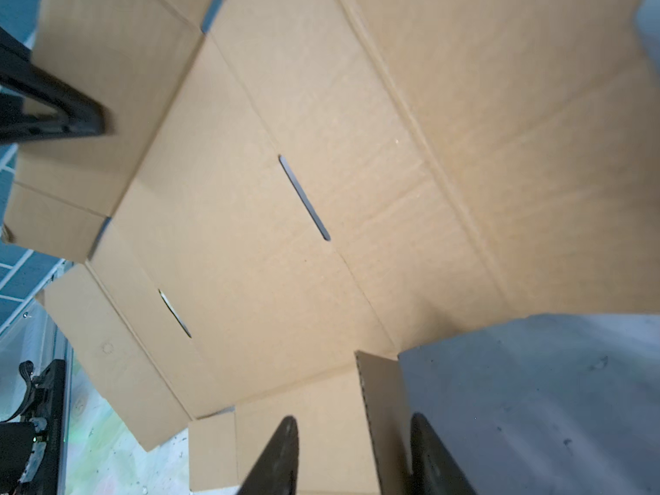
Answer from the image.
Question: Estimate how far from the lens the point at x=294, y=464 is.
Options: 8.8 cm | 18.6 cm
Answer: 8.8 cm

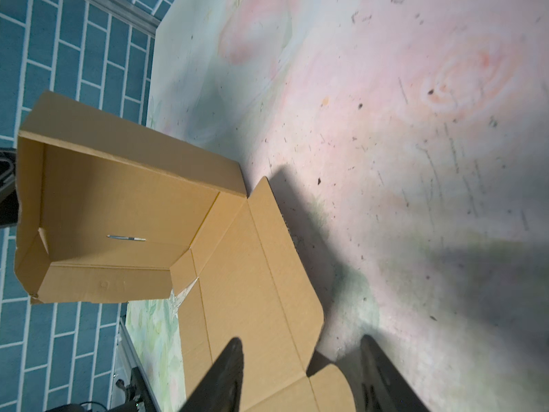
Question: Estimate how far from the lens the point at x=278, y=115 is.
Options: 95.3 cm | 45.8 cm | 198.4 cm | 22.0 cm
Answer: 22.0 cm

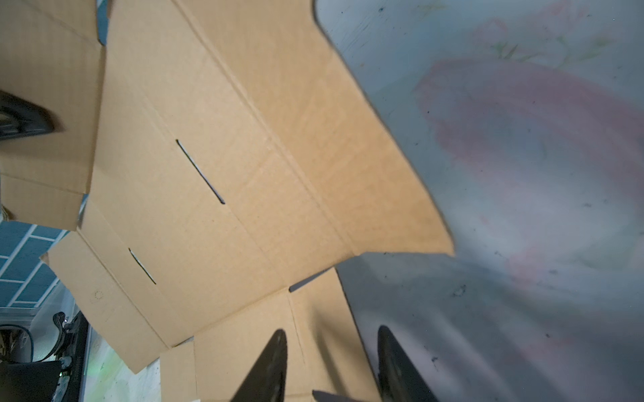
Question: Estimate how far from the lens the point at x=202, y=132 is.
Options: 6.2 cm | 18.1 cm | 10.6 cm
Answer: 10.6 cm

